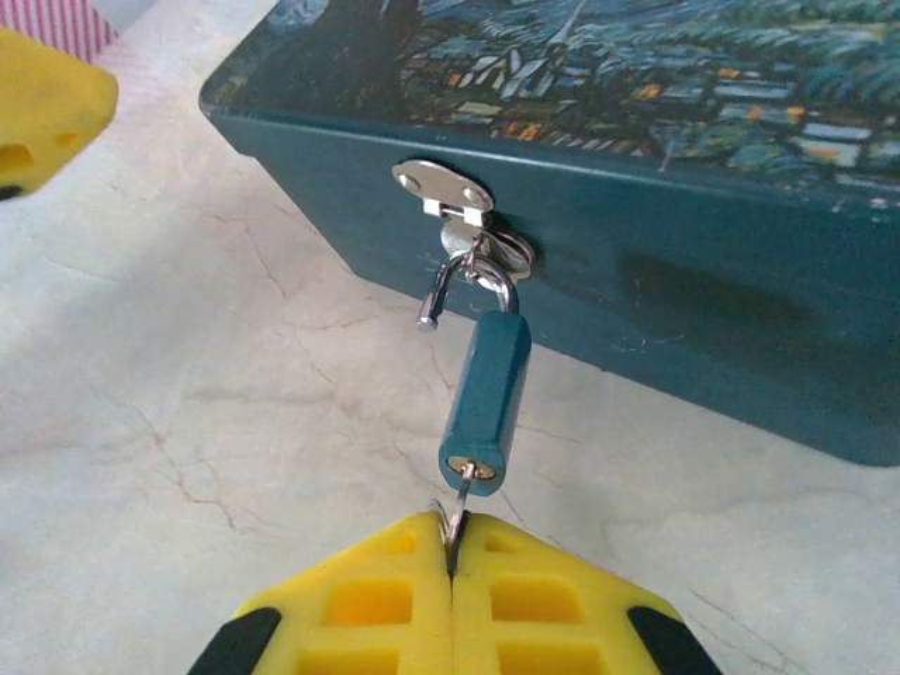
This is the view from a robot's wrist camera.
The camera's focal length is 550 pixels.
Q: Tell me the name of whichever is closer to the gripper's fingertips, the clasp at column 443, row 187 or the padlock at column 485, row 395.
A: The padlock.
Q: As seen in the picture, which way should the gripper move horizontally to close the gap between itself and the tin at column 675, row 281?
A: Right.
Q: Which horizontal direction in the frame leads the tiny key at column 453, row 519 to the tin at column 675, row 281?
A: Right.
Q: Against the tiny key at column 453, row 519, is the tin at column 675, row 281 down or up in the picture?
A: Up.
